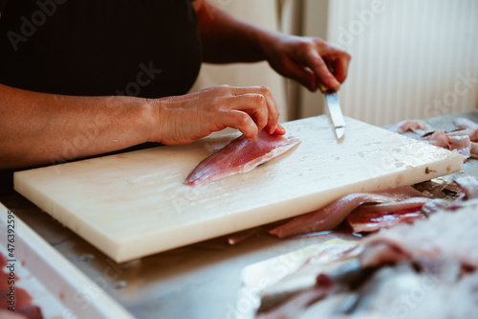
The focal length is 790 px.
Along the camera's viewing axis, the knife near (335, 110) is 125.8 cm out.
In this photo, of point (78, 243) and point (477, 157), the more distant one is point (477, 157).
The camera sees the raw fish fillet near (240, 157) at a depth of 105.1 cm.
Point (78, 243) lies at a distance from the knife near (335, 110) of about 50.5 cm.
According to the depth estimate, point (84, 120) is 105.8 cm from the camera.
